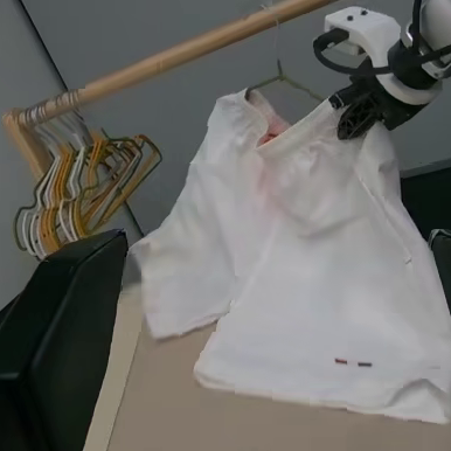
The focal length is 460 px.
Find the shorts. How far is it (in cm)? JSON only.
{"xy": [317, 256], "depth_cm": 49.3}
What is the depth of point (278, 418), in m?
0.396
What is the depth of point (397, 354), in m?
0.390
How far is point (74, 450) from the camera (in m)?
0.072
